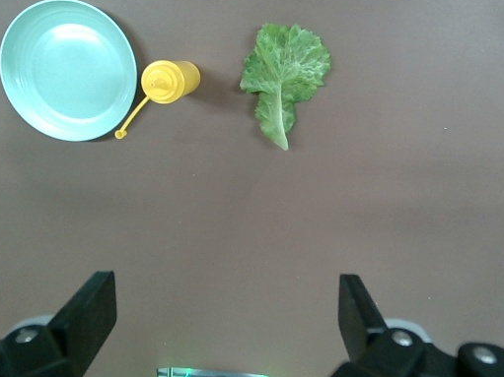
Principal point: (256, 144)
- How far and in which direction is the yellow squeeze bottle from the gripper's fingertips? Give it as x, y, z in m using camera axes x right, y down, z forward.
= [-0.081, -0.128, 0.246]
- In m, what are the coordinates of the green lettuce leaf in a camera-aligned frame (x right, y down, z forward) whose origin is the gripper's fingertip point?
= [0.050, -0.156, 0.367]
